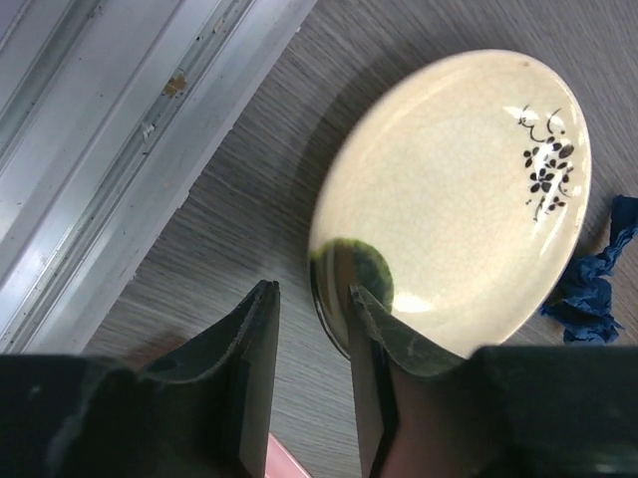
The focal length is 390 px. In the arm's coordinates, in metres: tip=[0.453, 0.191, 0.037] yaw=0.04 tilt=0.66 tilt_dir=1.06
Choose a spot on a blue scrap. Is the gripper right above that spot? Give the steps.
Blue scrap: pixel (598, 279)
Where the gripper would land: (293, 270)
Gap right in the image ≈ 0.183 m
Gap up in the image ≈ -0.029 m
Image right, in the arm's axes = (cos(yaw), sin(yaw)) = (cos(0.04), sin(0.04)) = (0.999, 0.040)
Image up, in the arm's axes = (-sin(yaw), cos(yaw)) = (-0.040, 0.999)
Move = gap right * image right + gap up * image up = 0.183 * (0.999, 0.040) + (-0.029) * (-0.040, 0.999) = (0.184, -0.022) m
New position = tip + move = (0.453, 0.191) + (0.184, -0.022) = (0.637, 0.169) m
Length of the move = sqrt(0.184^2 + (-0.022)^2) = 0.185 m
Lined up (within 0.02 m)? 0.185 >= 0.02, so no
